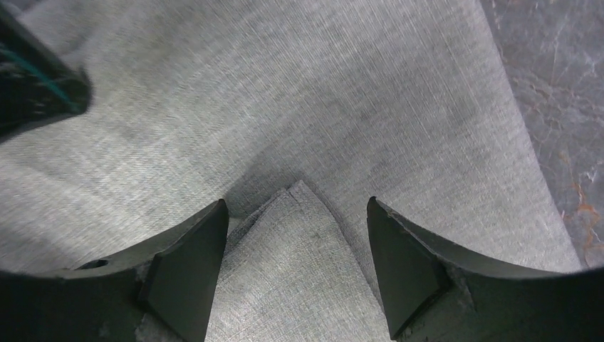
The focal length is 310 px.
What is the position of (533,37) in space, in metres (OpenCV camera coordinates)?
(0.115, -0.066, 0.151)

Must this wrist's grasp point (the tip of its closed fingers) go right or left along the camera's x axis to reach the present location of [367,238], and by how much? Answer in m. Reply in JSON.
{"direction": "right", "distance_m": 0.038}

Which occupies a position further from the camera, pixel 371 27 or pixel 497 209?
pixel 497 209

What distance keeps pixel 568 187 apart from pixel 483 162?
0.180 ft

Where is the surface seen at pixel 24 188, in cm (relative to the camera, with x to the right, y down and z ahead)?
(-13.3, 0.8, 14.7)

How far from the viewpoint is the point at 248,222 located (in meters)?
0.16

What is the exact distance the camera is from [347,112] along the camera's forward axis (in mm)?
151

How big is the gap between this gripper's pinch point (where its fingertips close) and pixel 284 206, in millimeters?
11

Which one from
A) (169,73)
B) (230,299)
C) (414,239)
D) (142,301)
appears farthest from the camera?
(230,299)

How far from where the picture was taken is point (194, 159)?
0.493 ft

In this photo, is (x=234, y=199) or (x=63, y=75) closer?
(x=63, y=75)

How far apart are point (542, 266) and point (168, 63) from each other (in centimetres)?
23.4

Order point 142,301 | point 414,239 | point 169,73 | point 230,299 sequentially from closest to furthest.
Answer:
1. point 142,301
2. point 414,239
3. point 169,73
4. point 230,299

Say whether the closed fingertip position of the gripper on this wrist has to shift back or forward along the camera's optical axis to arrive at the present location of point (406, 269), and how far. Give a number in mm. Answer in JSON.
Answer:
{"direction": "back", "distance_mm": 54}

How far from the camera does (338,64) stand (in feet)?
0.48

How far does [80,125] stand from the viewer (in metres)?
0.14

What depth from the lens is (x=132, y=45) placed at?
137 mm

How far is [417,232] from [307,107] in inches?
3.09

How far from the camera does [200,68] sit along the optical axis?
14.1 cm

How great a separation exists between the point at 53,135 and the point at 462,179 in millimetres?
205

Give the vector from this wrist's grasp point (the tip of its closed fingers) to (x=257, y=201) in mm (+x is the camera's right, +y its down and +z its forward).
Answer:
(-20, -2, 8)

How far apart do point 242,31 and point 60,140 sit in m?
0.10

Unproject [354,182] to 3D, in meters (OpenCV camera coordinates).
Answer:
(0.028, 0.006, 0.160)

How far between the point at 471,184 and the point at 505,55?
0.07m

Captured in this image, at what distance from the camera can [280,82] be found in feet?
0.48

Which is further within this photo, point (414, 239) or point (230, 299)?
point (230, 299)

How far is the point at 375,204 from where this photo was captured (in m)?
0.14
